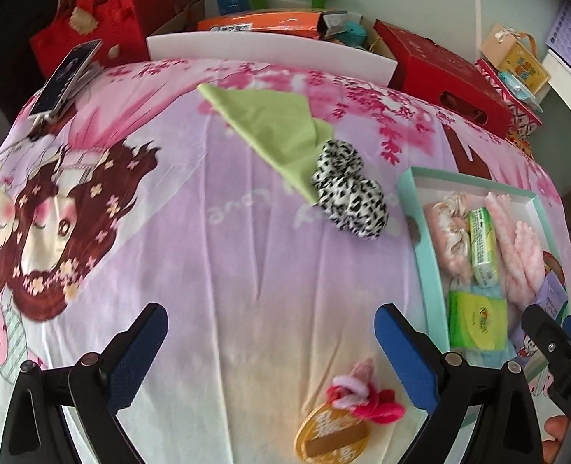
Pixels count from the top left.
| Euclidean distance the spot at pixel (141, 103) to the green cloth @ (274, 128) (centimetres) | 16.9 |
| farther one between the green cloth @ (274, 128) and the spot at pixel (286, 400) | green cloth @ (274, 128) |
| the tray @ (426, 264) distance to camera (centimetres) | 18.2 |
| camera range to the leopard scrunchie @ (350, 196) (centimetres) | 16.5 |
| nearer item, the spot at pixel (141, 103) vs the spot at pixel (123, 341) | spot at pixel (123, 341) |
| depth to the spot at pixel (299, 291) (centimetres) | 17.6 |
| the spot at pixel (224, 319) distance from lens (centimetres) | 15.9 |
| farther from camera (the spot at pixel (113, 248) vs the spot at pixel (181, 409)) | spot at pixel (113, 248) |
